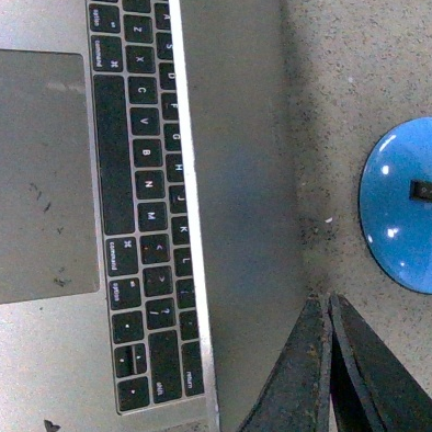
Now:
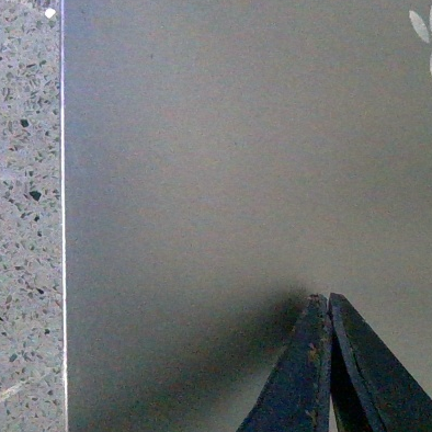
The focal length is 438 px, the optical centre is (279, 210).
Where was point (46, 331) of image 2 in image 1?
out of view
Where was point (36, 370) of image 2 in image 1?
out of view
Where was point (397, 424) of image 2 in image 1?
on the gripper
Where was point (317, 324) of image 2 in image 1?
on the gripper
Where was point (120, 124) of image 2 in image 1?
out of view
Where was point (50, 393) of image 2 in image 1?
out of view
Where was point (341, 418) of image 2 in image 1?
on the gripper
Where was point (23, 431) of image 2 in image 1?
out of view
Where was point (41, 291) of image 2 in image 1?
out of view
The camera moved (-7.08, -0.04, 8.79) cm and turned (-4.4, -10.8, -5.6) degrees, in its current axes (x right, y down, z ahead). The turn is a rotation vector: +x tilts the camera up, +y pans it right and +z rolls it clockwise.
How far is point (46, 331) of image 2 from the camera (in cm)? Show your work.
Same point in image 1: out of view, so can't triangulate
Depth: about 15.8 cm
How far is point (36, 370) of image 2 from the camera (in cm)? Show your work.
Same point in image 1: out of view, so can't triangulate
Depth: about 15.7 cm
